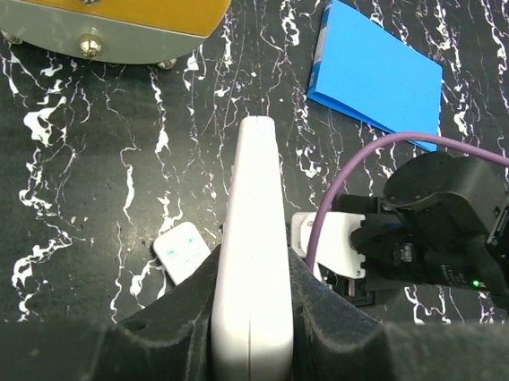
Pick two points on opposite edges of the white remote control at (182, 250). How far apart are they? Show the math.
Real span ≈ 4.8 cm
Edges: (163, 263), (202, 239)
Apparent span = √((202 − 163)² + (263 − 239)²) = 46 px
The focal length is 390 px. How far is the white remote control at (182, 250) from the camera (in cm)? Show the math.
Distance from the camera = focal length × real span / apparent span = 390 × 4.8 / 46 = 40.7 cm
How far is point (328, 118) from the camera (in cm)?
53.4
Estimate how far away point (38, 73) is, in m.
0.407
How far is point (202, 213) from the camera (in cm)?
44.3
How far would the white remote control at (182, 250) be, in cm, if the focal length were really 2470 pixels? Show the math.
Distance from the camera = focal length × real span / apparent span = 2470 × 4.8 / 46 = 257.7 cm
